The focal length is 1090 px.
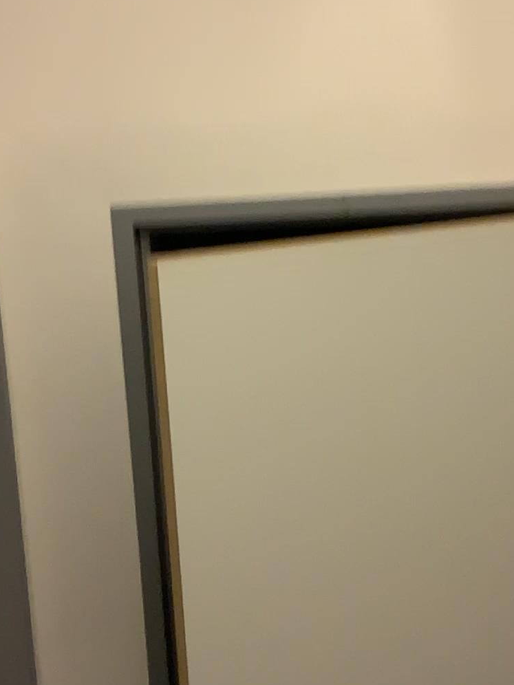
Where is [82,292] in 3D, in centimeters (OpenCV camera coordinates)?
(-27, -8, 171)

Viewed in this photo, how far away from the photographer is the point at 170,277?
1334 mm

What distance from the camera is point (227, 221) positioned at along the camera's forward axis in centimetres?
138

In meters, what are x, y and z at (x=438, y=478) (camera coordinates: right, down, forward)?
(0.25, 0.19, 1.50)

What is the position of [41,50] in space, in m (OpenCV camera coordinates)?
(-0.32, -0.44, 1.61)

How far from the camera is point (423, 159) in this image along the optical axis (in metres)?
1.64

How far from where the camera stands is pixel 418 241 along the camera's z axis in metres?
1.42

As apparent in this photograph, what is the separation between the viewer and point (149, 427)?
64.2 inches

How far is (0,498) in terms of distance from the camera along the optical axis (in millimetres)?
1648

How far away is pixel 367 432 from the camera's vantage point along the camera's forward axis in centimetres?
145

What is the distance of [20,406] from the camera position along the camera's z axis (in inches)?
68.2

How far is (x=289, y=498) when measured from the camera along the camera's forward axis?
1.43 meters
